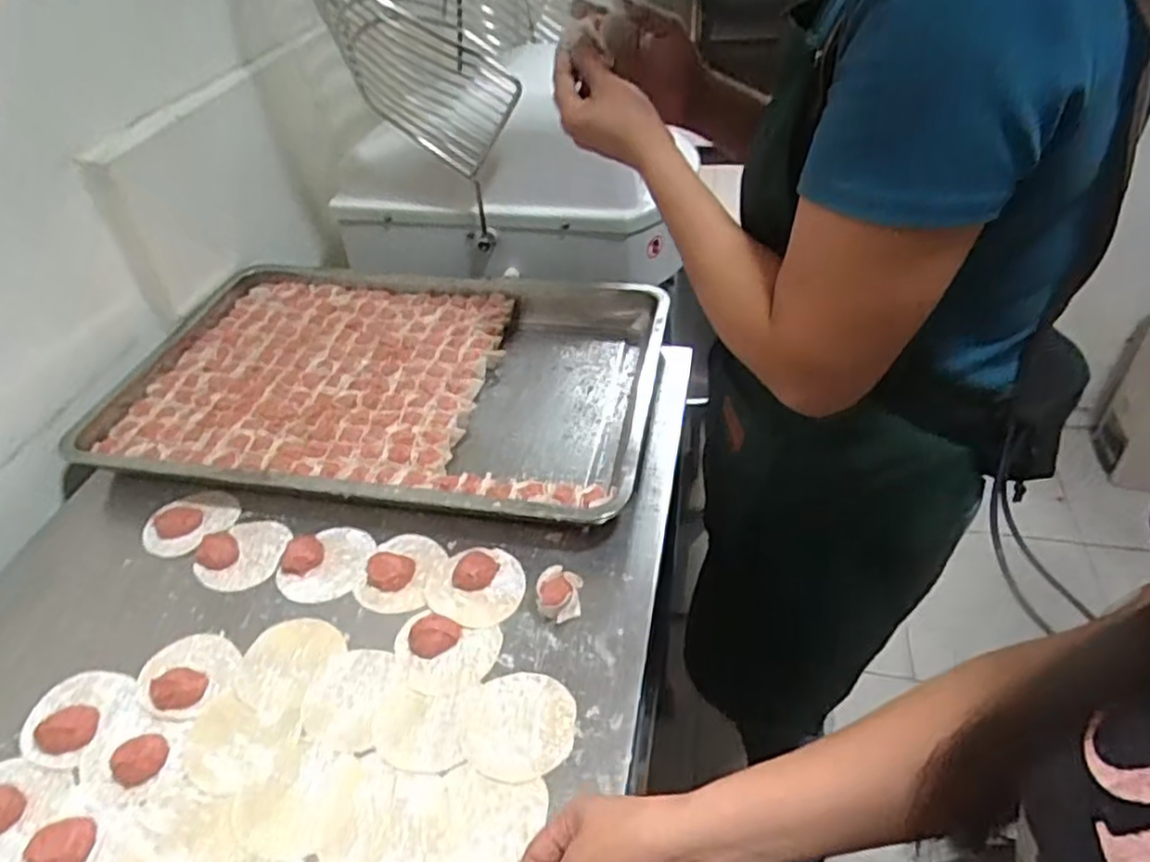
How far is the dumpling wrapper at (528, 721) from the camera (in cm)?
53.9
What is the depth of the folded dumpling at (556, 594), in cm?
60.8
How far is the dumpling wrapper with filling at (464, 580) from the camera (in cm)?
63.1
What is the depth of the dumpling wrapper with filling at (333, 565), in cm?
65.9
